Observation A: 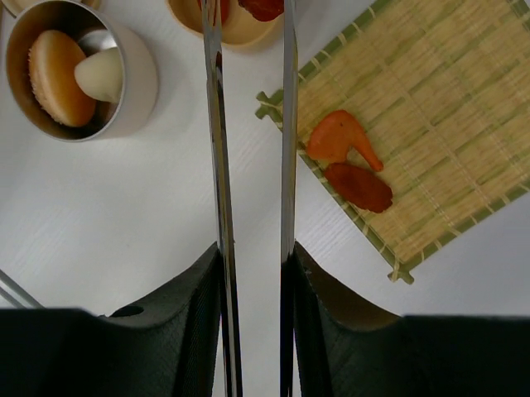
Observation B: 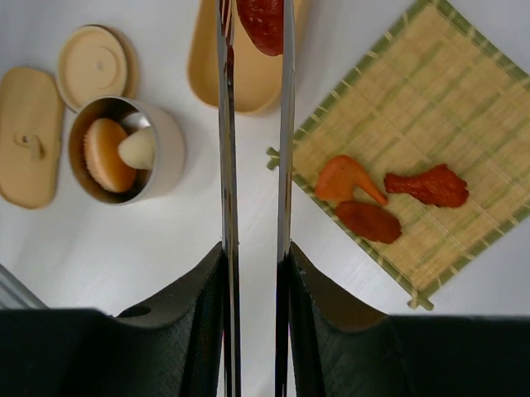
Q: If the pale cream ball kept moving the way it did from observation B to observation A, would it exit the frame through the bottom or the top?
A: the top
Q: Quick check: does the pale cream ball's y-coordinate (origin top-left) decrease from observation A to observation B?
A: no
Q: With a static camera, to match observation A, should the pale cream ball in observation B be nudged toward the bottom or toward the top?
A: toward the top
